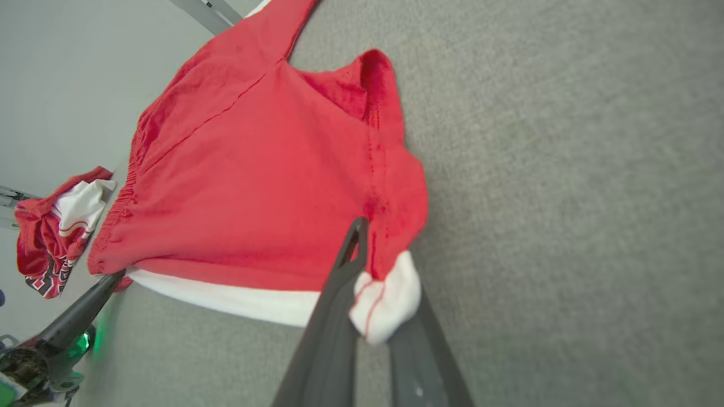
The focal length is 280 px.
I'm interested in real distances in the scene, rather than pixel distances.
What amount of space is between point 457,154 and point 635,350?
80 mm

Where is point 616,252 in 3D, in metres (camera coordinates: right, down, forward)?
(0.074, 0.014, 0.078)

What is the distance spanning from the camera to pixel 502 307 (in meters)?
0.089

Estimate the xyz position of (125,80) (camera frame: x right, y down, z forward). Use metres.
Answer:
(-0.593, -0.307, 0.678)

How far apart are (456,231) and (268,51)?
21.4 cm

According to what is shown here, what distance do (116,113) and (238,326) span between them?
91.1 cm

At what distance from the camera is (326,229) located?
0.433 feet

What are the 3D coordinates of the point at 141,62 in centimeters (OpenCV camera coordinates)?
(-52.7, -33.7, 64.9)

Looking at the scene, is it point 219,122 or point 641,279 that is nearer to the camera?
point 641,279

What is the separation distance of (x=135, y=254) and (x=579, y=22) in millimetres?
323

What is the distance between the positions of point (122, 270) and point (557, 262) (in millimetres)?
325

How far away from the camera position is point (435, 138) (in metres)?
0.121

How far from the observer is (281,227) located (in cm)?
14.7

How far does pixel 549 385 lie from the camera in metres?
0.078

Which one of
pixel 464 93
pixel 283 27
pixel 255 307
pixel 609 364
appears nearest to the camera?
pixel 609 364

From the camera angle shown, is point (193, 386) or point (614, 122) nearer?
point (614, 122)

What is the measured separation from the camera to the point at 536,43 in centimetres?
11.1

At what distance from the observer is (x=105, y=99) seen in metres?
0.707

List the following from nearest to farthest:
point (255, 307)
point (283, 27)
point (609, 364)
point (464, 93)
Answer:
1. point (609, 364)
2. point (464, 93)
3. point (255, 307)
4. point (283, 27)

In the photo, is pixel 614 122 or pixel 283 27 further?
pixel 283 27

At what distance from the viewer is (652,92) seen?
8.4 cm

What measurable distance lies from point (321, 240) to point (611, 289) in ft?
0.345

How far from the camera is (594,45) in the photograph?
98 mm
